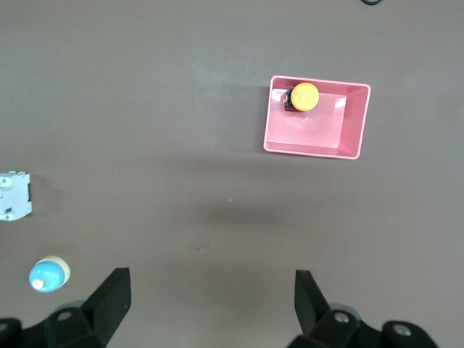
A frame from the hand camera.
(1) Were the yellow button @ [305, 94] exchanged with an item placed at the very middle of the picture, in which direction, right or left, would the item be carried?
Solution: right
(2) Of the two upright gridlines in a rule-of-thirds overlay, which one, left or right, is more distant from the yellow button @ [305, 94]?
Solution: left
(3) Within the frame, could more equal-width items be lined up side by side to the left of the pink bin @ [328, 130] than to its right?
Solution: yes
